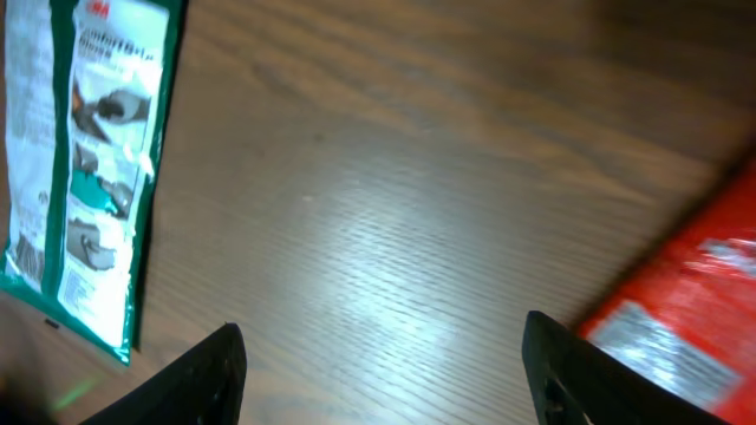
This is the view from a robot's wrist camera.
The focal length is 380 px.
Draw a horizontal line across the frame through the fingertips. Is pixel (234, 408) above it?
No
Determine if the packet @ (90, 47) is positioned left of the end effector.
Yes
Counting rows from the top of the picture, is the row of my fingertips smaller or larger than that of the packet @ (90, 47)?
Larger
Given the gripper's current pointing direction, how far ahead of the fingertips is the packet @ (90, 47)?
About 0.168 meters
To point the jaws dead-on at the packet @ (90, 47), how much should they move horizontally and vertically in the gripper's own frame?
0.167 meters to the left, then 0.066 meters up
